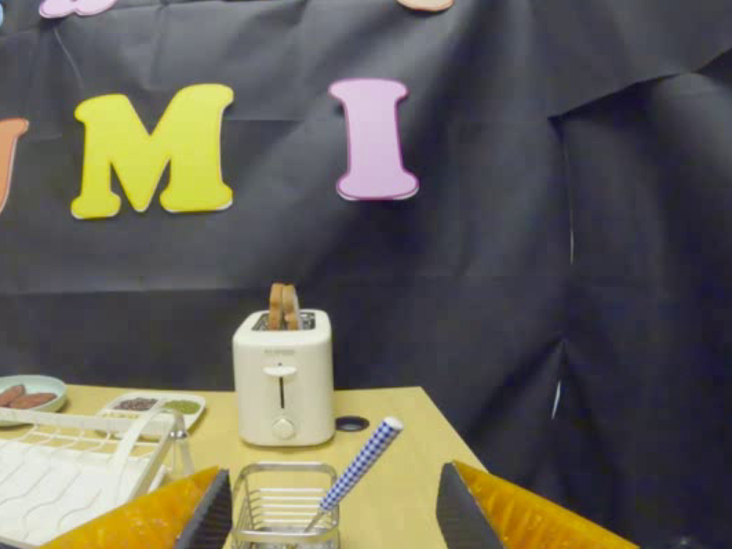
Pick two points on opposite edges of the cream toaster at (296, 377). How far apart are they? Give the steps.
Actual span: about 11.9 cm
Endpoints: (235, 380), (333, 376)
Apparent span = sqrt((333 - 235)^2 + (380 - 376)^2) = 98 px
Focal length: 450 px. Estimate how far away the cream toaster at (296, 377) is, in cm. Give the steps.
Depth = focal length * actual span / apparent span = 450 * 11.9 / 98 = 54.6 cm
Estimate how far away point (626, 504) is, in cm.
61.1
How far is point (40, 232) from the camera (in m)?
0.769
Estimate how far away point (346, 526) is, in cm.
35.3
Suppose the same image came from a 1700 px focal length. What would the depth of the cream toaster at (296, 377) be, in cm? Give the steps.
Depth = focal length * actual span / apparent span = 1700 * 11.9 / 98 = 206.4 cm
